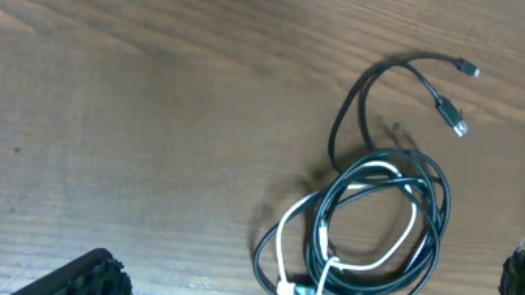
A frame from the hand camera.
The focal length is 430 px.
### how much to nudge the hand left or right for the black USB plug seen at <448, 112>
right by 136 millimeters

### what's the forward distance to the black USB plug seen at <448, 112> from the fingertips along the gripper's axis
approximately 323 millimeters

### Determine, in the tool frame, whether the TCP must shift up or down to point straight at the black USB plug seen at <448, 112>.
down

